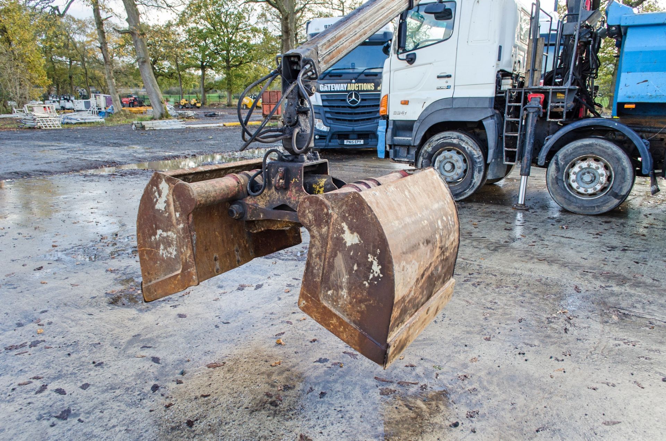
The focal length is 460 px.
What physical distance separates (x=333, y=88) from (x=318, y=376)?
912 centimetres

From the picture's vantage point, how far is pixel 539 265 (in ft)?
14.7

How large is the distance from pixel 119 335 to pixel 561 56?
6.71 meters

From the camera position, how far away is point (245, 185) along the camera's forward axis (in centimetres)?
311

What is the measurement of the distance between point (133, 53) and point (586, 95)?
41129 mm

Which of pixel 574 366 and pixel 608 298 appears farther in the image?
pixel 608 298

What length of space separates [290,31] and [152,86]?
848 centimetres

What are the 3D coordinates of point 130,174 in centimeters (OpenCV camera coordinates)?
(-417, -95, 947)

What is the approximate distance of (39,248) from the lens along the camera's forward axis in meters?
4.84

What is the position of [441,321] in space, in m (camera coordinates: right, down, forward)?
(0.80, 0.74, 3.36)

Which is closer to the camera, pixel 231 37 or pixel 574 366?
pixel 574 366

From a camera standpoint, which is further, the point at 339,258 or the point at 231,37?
the point at 231,37

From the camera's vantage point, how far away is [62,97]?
48.2 meters

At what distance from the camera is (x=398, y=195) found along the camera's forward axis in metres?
2.49

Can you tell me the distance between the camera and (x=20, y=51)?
26281 millimetres

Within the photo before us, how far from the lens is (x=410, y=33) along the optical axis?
7047 mm

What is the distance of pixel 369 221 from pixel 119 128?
2268 cm

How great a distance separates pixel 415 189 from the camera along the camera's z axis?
271 centimetres

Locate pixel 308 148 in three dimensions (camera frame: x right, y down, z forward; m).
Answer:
(-0.16, -0.48, 3.04)

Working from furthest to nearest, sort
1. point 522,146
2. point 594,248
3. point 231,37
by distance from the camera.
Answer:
point 231,37
point 522,146
point 594,248

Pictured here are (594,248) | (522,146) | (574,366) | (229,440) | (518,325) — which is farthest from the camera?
(522,146)

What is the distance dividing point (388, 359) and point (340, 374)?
1.96 ft

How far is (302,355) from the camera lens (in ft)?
9.53
